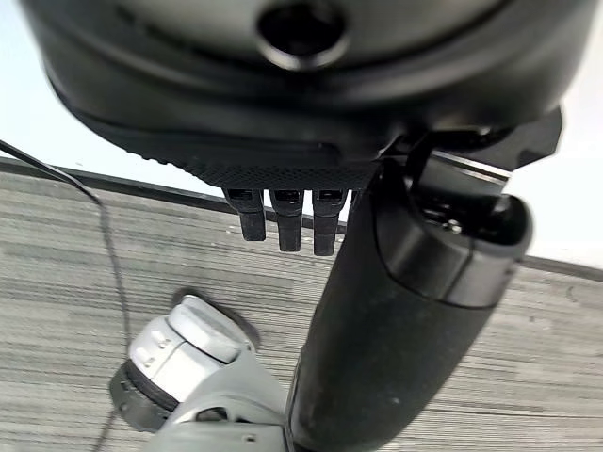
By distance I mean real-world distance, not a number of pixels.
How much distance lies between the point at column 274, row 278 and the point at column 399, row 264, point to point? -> About 51.8 cm
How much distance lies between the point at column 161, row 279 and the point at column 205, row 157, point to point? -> About 52.7 cm
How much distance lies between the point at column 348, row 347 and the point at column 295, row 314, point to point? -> About 50.7 cm
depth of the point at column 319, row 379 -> About 9.0 cm
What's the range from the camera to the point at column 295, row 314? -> About 56.8 cm
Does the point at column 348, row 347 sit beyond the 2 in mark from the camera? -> Yes
